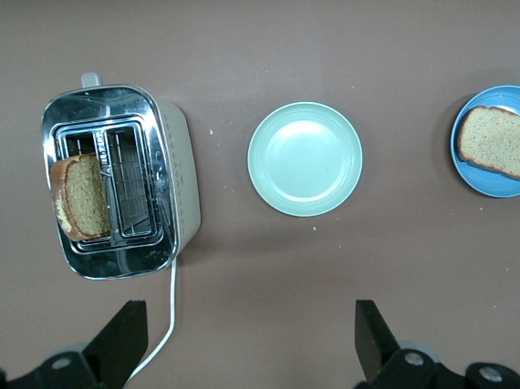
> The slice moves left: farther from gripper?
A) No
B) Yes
B
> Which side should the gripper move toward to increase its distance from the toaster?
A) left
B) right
B
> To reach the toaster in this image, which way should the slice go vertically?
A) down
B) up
B
